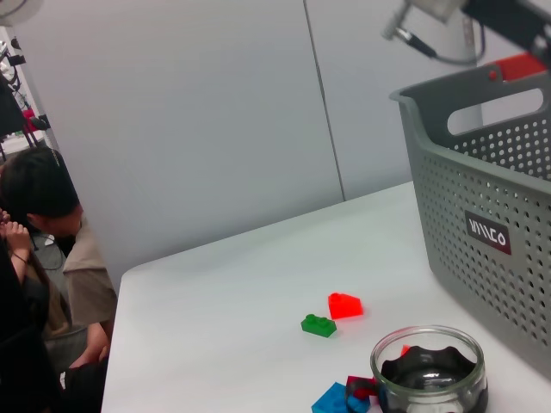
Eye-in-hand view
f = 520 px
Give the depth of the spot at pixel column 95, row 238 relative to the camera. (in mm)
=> 795 millimeters
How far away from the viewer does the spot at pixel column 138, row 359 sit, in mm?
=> 548 millimeters
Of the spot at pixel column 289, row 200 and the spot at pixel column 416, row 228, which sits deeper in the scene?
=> the spot at pixel column 289, row 200
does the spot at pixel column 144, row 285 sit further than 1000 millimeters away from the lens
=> no
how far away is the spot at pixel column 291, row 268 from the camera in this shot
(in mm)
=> 659 millimeters
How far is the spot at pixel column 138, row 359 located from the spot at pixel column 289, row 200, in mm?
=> 388 millimeters
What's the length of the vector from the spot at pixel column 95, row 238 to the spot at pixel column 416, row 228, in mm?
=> 473 millimeters
